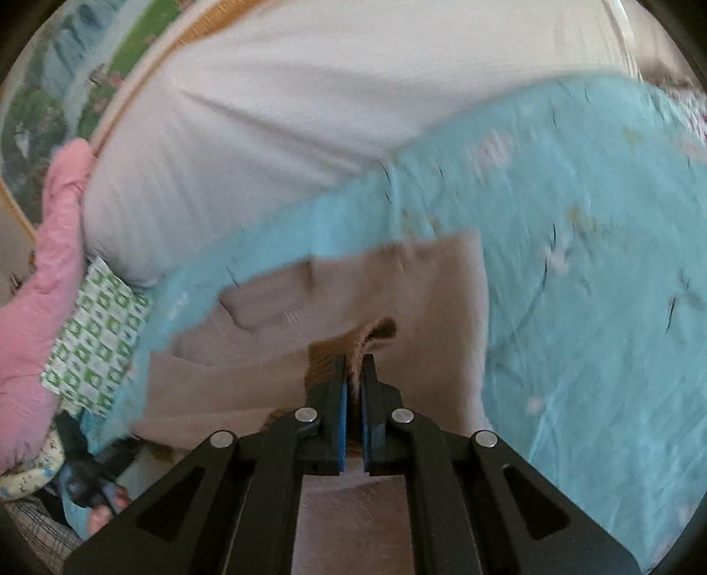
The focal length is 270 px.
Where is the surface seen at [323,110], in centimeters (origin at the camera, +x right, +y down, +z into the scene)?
(-3.9, -25.6, 32.0)

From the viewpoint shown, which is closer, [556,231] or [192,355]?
[556,231]

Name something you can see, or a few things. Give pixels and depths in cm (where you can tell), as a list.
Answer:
- pink garment (44,274)
- beige sweater (433,301): 19.2 cm
- green checked cloth (97,335)

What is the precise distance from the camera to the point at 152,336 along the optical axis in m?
0.463

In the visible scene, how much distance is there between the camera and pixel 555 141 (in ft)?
0.679

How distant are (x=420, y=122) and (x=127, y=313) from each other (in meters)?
0.727

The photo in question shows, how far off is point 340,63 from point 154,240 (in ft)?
1.644

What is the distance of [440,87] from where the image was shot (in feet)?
0.952

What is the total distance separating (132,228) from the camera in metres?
0.443

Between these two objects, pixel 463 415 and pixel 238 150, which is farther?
pixel 238 150

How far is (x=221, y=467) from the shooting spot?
2.03 inches

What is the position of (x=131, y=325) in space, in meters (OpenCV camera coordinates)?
(-0.531, 0.078, 0.499)

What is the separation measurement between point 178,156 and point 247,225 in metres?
0.183

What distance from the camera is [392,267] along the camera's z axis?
24.7 cm

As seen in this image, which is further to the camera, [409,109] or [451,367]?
[409,109]

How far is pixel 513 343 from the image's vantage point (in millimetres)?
158

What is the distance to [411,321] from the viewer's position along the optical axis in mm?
196
